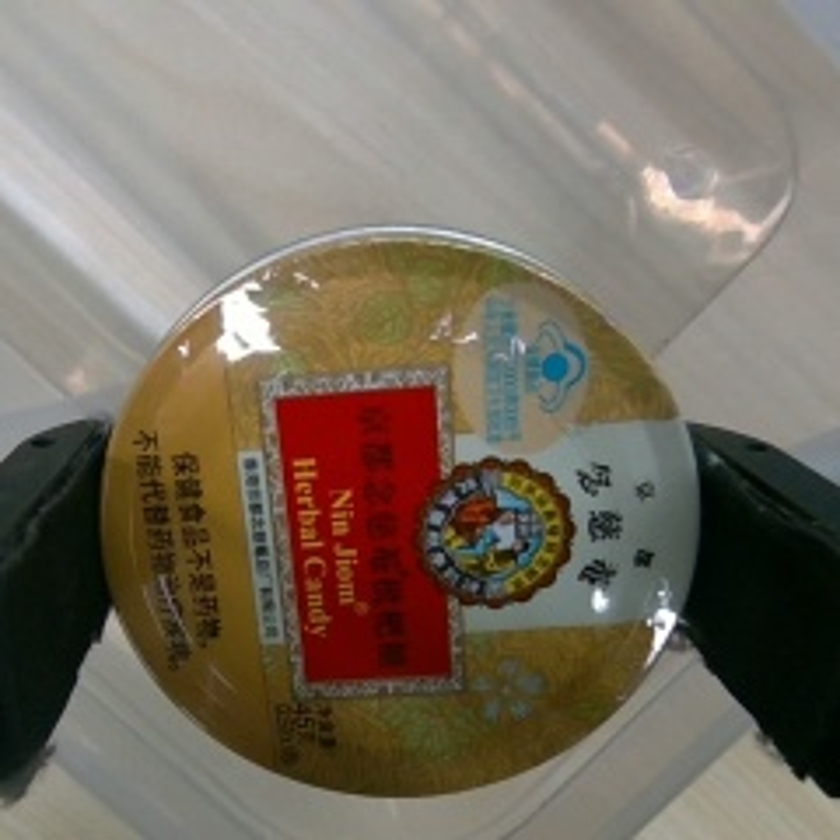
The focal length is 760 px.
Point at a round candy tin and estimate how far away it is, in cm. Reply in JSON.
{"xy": [400, 526], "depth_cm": 7.6}
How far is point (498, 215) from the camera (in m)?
0.190
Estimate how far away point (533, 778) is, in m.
0.209
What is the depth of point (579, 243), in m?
0.191
